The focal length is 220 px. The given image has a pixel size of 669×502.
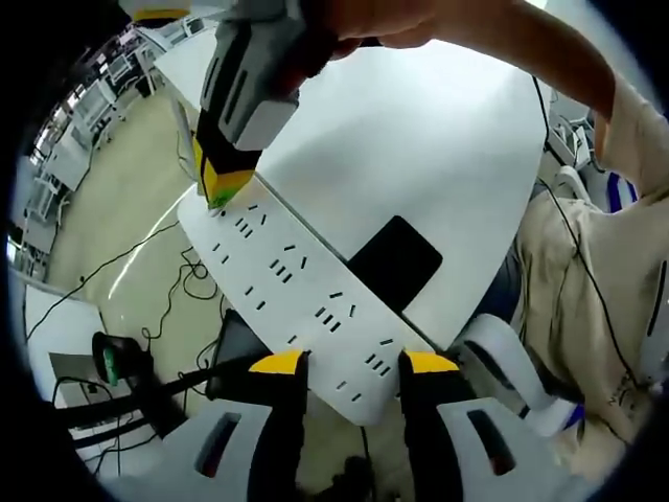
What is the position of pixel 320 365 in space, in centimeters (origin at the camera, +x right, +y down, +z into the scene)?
(-1.8, 7.0, 12.0)

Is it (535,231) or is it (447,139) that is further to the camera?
(535,231)

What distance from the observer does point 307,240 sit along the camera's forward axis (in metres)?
0.138

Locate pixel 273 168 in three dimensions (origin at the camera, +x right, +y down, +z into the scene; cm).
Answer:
(-6.3, -6.9, 16.7)

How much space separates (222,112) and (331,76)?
208 millimetres

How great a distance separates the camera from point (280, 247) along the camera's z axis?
0.136m

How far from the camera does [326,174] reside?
168mm

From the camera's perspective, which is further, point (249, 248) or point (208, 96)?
point (249, 248)

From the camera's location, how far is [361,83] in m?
0.212

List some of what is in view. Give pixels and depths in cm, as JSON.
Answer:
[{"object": "white table", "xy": [439, 137], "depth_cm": 19.2}, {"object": "white power strip", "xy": [304, 294], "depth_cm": 13.0}, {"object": "black rectangle", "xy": [396, 263], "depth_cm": 15.1}]

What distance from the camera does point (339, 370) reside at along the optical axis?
0.120 m

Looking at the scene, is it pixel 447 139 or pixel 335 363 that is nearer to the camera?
pixel 335 363

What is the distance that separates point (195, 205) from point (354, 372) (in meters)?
0.170

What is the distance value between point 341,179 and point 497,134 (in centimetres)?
22.6

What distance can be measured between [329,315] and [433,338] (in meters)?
0.076

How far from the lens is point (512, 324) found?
291mm

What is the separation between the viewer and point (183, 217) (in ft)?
0.462

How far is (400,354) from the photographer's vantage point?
11.8 cm
